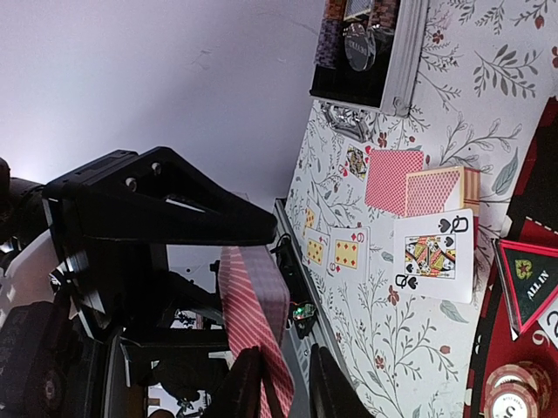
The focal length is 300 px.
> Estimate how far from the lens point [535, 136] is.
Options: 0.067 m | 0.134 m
0.134 m
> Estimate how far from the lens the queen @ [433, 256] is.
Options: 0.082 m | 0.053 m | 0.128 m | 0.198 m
0.198 m
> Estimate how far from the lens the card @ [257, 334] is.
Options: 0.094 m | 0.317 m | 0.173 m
0.094 m
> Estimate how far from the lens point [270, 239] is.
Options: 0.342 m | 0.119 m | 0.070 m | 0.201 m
0.119 m
